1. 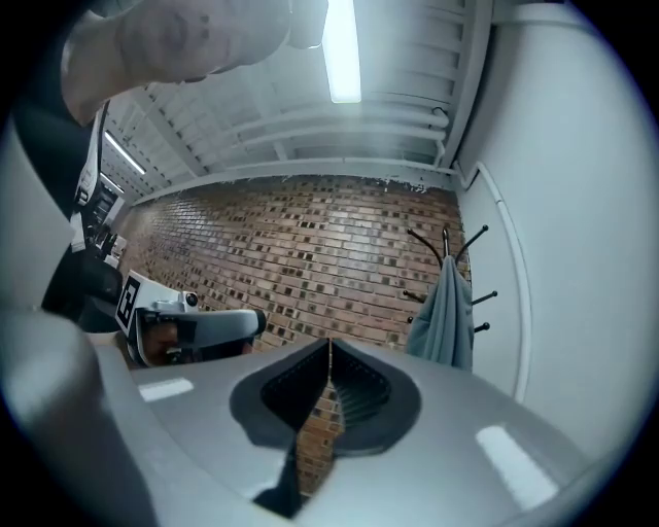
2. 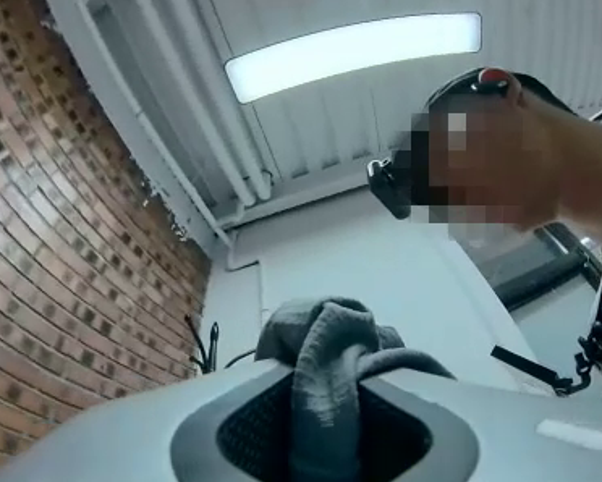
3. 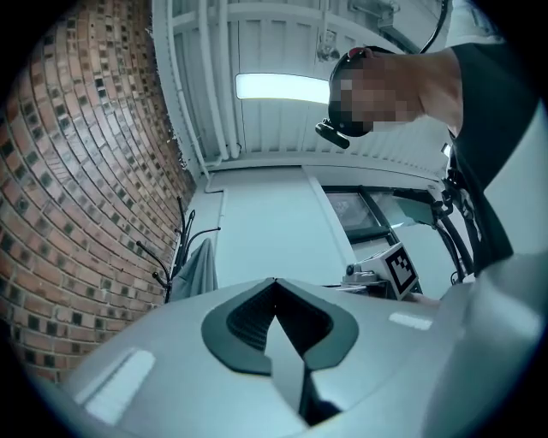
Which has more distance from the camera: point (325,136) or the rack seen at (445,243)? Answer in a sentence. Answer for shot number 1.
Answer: Of the two, the rack seen at (445,243) and point (325,136), the farther is point (325,136).
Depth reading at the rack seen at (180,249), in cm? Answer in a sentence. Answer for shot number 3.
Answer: From where the picture was taken, the rack seen at (180,249) is about 47.5 cm away.
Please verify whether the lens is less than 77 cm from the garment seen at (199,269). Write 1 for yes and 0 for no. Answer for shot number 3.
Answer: 1
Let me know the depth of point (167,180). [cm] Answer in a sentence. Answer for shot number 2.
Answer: Point (167,180) sits 125.4 cm from the camera.
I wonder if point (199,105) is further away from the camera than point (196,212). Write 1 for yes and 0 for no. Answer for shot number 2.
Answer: 0
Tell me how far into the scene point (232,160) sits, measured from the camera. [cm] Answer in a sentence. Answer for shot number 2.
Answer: Relative to the camera, point (232,160) sits at a depth of 129.8 cm.
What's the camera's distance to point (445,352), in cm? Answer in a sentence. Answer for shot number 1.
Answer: Measured from the camera, point (445,352) is 22.9 cm away.
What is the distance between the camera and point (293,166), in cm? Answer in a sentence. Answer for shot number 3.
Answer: The camera sees point (293,166) at a depth of 159.2 cm.
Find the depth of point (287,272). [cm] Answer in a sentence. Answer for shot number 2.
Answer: Along the camera's viewing axis, point (287,272) is 128.2 cm out.
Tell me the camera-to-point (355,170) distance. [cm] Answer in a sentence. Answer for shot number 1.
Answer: Point (355,170) sits 122.2 cm from the camera.
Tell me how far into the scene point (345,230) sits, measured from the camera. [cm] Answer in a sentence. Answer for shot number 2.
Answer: Seen from the camera, point (345,230) lies at a depth of 137.7 cm.
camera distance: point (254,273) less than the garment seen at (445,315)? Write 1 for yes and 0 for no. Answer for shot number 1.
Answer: 0
